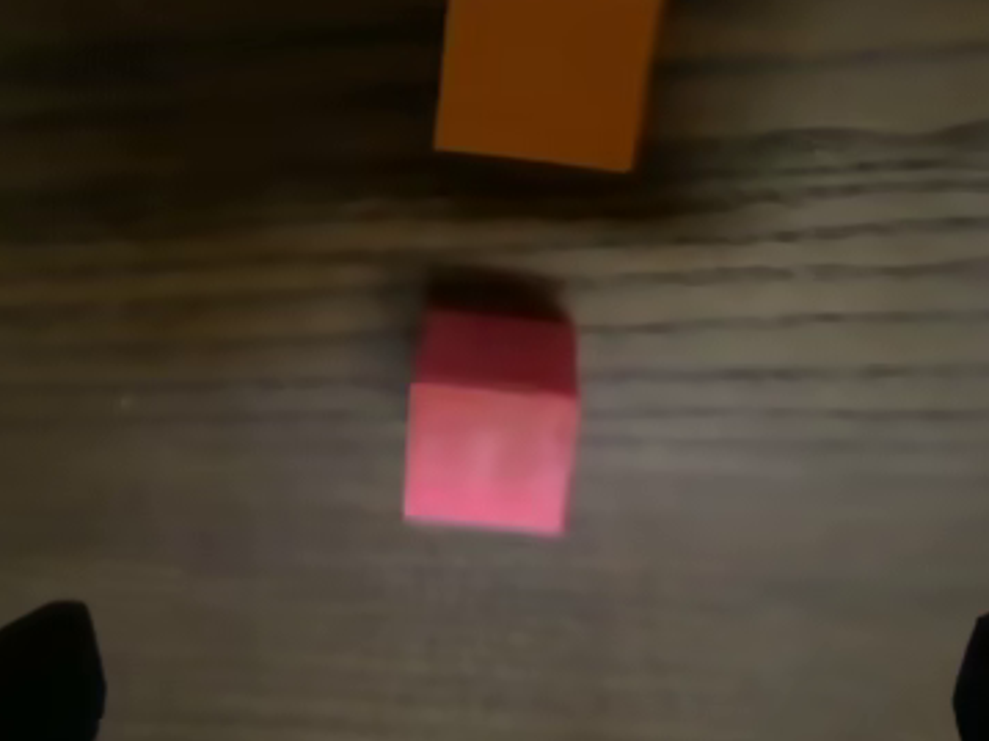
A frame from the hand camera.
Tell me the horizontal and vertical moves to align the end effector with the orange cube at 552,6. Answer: 0.0 in right / 2.4 in up
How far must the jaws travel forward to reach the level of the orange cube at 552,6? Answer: 1.8 in
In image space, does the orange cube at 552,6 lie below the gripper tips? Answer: no
